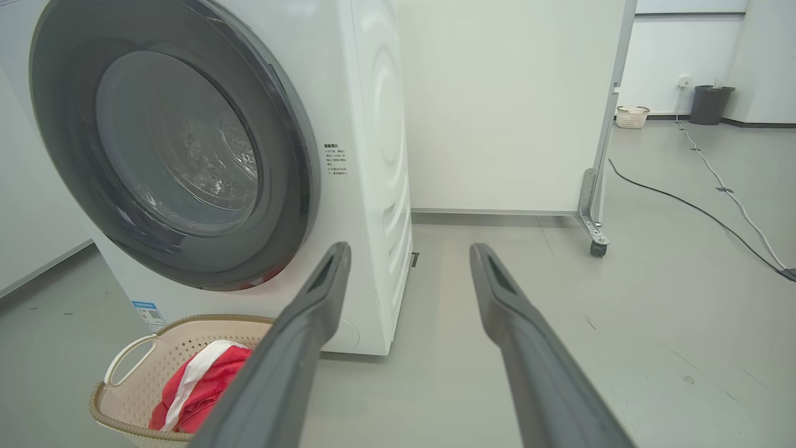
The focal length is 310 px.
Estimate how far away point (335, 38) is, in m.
0.353
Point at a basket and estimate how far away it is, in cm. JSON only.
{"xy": [122, 402], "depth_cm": 47.5}
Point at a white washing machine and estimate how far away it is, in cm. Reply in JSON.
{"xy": [219, 104], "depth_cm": 41.4}
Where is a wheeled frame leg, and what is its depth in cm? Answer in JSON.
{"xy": [601, 241], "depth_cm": 83.6}
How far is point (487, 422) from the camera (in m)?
0.499
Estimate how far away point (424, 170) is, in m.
1.001
